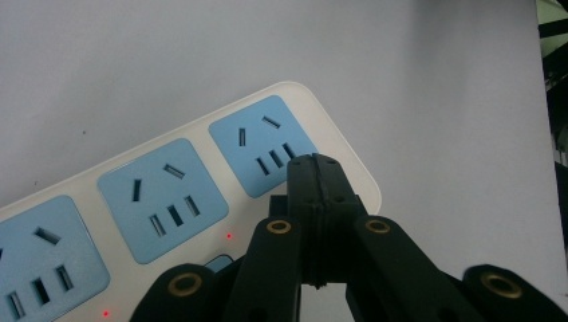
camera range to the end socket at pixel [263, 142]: 115 millimetres
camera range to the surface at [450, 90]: 184 millimetres
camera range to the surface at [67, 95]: 136 millimetres
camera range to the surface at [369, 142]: 160 millimetres
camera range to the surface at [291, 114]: 122 millimetres
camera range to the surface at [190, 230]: 99 millimetres
